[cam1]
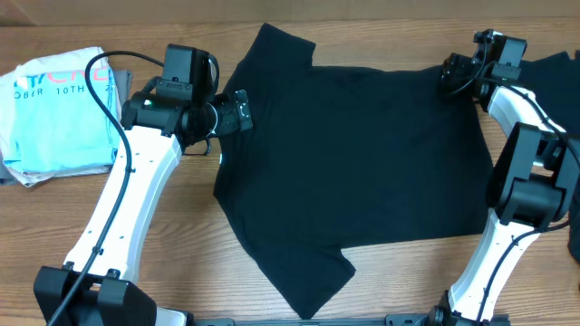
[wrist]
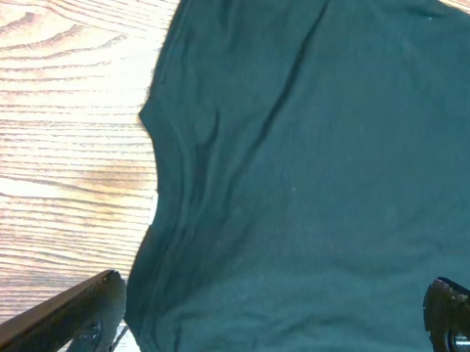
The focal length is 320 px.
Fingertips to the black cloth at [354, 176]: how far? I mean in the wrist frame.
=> 9.3 inches.
